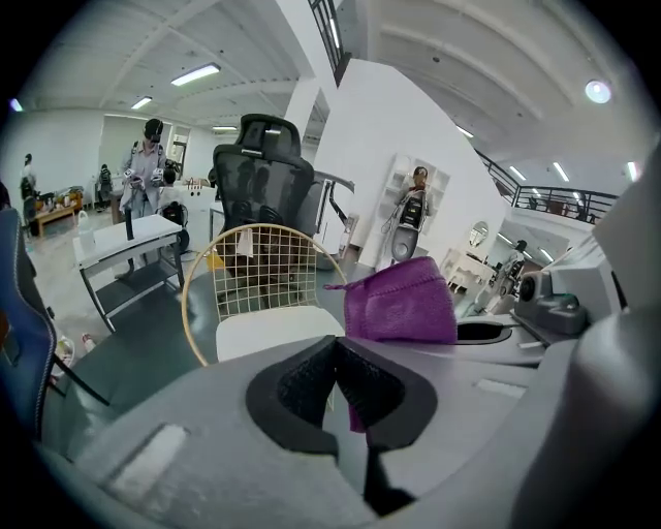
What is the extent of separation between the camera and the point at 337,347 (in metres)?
0.10

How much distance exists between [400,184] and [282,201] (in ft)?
7.26

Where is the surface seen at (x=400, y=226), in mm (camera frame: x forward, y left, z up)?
(2009, -931, 493)

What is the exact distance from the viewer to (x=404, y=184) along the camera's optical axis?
2.12 metres

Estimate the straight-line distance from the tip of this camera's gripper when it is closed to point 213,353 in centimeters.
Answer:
95.0

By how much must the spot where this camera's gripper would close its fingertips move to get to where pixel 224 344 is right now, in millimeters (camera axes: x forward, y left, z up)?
(267, 326, -189)

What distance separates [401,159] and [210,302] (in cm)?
292.1

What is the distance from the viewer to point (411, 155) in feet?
6.75

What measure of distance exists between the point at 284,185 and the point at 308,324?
572 mm

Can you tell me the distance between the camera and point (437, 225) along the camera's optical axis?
2400mm

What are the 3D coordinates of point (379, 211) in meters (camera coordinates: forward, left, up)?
(2.367, -0.755, 0.823)

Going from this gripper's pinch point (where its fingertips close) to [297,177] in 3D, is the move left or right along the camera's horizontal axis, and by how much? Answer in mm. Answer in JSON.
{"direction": "left", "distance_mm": 149}

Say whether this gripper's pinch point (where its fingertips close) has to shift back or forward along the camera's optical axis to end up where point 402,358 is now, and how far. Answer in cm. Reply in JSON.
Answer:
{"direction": "back", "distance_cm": 3.8}

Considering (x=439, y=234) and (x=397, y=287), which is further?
(x=439, y=234)

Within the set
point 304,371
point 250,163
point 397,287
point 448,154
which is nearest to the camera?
point 304,371

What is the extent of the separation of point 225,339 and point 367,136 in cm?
295.1

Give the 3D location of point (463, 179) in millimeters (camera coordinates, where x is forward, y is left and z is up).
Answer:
(2048, -2277, 1455)

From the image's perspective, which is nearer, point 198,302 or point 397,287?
point 397,287

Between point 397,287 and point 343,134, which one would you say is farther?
point 343,134

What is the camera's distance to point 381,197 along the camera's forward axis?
7.623 ft

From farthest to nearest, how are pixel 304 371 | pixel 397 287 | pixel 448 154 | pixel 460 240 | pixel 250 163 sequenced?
1. pixel 460 240
2. pixel 448 154
3. pixel 250 163
4. pixel 397 287
5. pixel 304 371

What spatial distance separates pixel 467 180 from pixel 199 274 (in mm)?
3885

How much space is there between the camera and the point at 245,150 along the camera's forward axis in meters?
0.49

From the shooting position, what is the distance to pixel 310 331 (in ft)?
1.65

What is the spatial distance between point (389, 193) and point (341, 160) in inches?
37.67

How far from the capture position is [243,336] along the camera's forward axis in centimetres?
42.6

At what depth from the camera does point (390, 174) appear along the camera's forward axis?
217.5 centimetres
